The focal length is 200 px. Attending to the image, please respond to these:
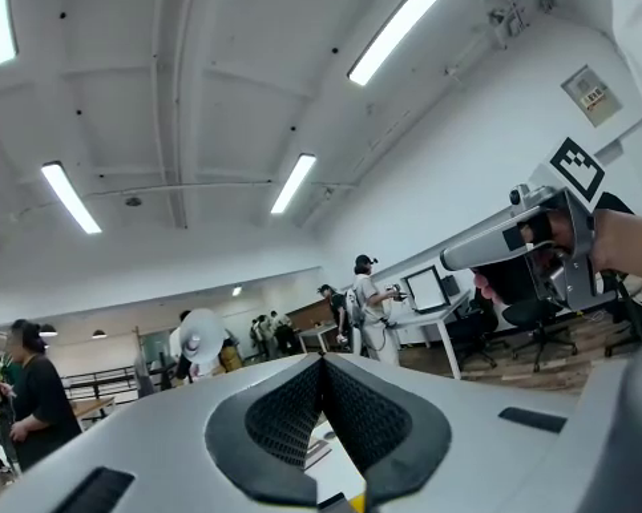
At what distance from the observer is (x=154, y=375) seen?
2452 mm

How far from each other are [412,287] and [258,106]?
2786mm

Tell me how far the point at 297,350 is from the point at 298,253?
283.0 cm

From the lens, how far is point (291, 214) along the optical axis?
4.25 meters

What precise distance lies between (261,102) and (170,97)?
983 millimetres

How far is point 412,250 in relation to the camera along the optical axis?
115.56 inches

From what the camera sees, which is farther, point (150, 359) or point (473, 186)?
point (150, 359)

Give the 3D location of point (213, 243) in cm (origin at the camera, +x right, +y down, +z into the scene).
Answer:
(-201.8, -23.4, 350.7)

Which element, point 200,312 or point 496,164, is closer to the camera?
point 200,312

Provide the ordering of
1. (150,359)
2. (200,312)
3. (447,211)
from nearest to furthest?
(200,312) → (447,211) → (150,359)

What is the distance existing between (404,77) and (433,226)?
6.603 feet

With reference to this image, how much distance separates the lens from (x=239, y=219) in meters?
3.93

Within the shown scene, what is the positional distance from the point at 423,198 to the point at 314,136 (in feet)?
5.86

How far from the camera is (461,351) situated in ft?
7.10

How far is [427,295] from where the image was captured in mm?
2076

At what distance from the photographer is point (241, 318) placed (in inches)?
226.49

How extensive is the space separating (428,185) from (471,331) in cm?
199.0

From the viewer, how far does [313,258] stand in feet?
14.57

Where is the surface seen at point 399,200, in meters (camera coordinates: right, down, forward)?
(1.232, -0.888, 2.977)

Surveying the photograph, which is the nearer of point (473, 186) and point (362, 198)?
point (473, 186)

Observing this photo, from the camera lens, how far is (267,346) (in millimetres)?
5418

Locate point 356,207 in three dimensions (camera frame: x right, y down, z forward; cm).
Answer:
(67.0, -90.7, 365.8)

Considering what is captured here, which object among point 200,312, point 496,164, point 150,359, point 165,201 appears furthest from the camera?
point 150,359
